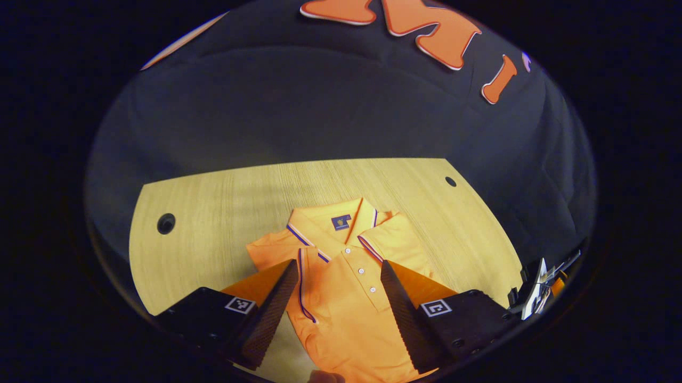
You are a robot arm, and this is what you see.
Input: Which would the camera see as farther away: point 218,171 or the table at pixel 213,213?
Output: I think point 218,171.
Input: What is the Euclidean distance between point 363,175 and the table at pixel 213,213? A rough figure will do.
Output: The distance is about 14 in.
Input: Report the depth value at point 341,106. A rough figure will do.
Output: The depth is 12 in.
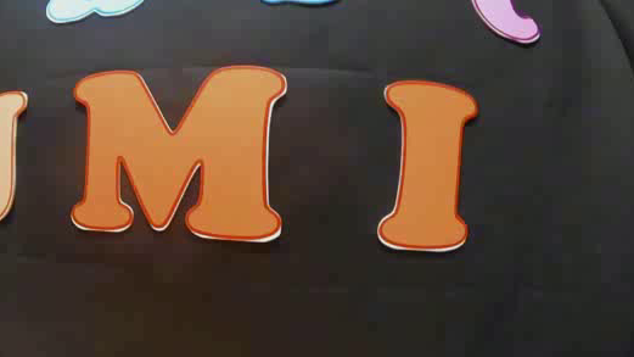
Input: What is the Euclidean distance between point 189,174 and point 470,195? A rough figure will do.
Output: The distance is about 17 in.
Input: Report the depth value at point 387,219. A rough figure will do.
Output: The depth is 23 in.
